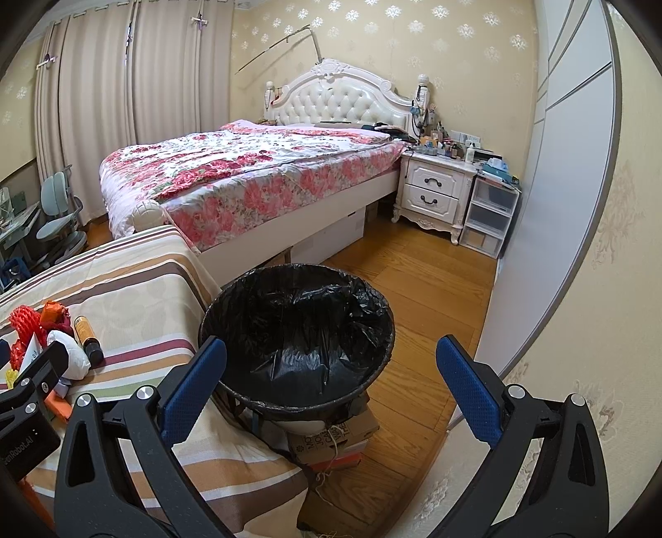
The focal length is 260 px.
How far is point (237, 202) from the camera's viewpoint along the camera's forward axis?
78.3cm

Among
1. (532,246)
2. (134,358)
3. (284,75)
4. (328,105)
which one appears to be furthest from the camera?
(284,75)

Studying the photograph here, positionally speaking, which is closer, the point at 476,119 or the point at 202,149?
the point at 202,149

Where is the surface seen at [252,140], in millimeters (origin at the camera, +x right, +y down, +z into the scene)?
(-509, -816, 1438)

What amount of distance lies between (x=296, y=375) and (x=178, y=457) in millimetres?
281

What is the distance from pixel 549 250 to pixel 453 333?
2.230 ft

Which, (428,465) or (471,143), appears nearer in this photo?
(428,465)

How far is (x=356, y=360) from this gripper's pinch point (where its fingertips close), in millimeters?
300

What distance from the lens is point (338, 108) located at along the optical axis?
2.045 metres

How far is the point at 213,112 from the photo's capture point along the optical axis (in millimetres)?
2499

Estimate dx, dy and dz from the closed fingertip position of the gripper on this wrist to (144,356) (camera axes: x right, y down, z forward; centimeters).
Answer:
(-18.8, 5.3, 6.2)

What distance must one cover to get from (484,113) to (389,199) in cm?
109.0

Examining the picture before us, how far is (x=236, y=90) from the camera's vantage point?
2.604 m

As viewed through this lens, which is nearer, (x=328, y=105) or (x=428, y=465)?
(x=428, y=465)

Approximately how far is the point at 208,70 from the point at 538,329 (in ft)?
11.778

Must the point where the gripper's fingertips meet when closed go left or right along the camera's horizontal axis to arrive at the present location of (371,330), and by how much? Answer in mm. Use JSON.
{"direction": "right", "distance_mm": 57}

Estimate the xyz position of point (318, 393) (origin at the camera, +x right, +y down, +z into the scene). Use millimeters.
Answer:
(-20, 193, 357)

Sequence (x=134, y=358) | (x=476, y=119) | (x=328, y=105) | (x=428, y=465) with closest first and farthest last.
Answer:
(x=134, y=358)
(x=428, y=465)
(x=476, y=119)
(x=328, y=105)

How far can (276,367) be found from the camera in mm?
407

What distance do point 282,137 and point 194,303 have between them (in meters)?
1.525

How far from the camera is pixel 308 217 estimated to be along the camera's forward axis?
3.701ft

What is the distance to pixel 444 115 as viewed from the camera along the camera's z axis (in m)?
1.636

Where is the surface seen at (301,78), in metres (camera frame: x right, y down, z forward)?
(-0.322, -1.966, 2.107)

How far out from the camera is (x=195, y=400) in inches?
2.84

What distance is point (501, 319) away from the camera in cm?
71.7

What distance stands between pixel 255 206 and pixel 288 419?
738 millimetres

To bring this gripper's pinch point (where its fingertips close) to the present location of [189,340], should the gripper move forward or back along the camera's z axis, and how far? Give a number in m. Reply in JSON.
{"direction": "forward", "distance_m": 0.102}
